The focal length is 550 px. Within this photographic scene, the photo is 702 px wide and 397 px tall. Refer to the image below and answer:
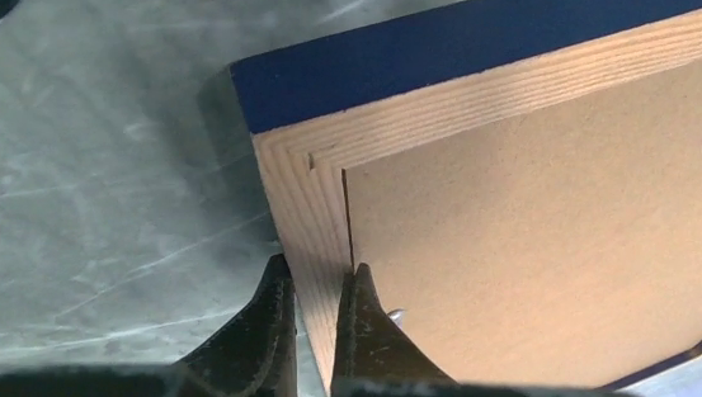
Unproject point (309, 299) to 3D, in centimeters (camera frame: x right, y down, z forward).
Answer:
(-0.8, 2.0, 10.9)

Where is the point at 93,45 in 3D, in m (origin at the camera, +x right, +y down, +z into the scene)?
(-0.042, -0.025, 0.089)

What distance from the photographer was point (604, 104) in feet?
0.441

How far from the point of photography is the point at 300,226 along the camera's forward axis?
11.5 cm

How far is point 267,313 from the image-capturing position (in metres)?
0.100

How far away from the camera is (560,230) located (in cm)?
18.5

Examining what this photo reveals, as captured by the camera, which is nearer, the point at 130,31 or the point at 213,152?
the point at 130,31

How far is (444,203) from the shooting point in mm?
146

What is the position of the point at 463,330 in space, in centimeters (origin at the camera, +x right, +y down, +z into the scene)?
(4.7, 5.5, 22.9)

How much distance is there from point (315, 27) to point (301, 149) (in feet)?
0.075

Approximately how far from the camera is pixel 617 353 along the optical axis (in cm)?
37.0

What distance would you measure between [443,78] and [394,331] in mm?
45

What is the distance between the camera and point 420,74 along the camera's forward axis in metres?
0.098

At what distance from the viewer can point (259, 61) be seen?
100mm

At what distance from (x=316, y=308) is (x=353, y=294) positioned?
1.1 cm

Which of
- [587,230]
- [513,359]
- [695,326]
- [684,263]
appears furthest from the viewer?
[695,326]

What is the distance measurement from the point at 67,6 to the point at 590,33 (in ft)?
0.297

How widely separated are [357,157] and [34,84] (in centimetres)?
5.7

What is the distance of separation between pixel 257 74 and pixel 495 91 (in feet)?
0.147

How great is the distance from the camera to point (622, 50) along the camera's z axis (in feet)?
0.353

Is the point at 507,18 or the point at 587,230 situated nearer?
the point at 507,18

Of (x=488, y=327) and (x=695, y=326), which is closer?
(x=488, y=327)

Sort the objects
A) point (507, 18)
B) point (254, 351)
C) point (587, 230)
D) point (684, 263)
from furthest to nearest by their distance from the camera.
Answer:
1. point (684, 263)
2. point (587, 230)
3. point (507, 18)
4. point (254, 351)
